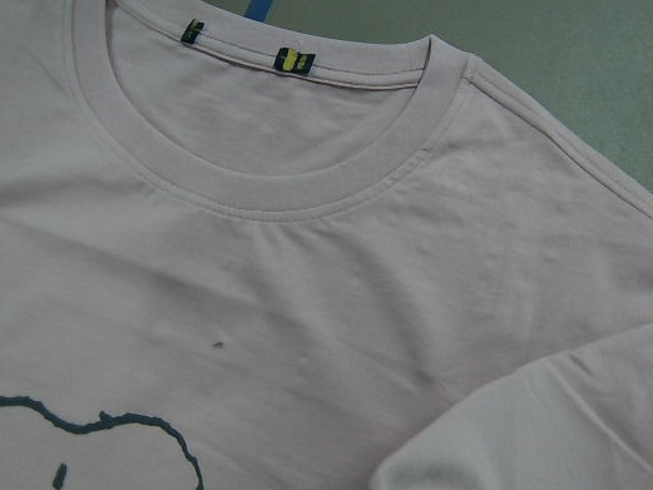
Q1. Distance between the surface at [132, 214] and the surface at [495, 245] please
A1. around 153mm

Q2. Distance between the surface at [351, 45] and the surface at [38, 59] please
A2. around 148mm

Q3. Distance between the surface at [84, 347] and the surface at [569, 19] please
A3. around 259mm

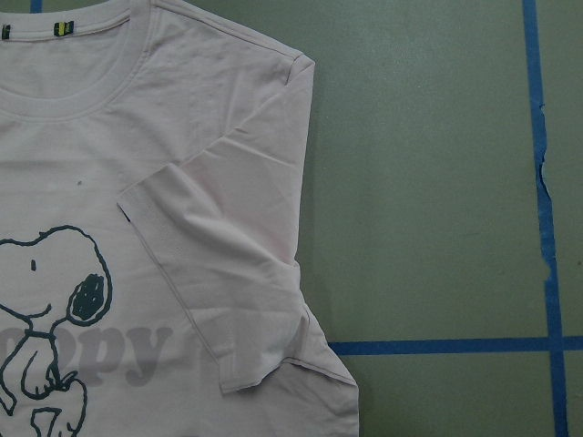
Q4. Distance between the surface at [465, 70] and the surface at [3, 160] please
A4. around 375mm

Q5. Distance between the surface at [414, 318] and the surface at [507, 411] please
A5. around 92mm

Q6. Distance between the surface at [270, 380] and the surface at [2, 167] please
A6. around 274mm

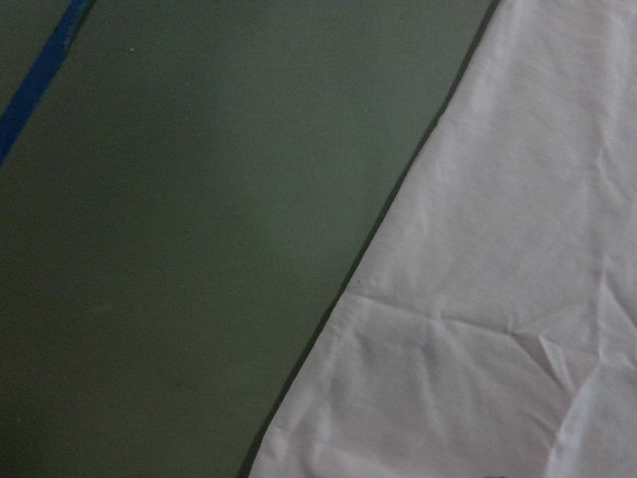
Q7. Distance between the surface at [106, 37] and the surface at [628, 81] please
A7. around 227mm

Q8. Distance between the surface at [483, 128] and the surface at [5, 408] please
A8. around 223mm

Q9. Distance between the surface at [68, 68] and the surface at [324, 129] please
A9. around 109mm

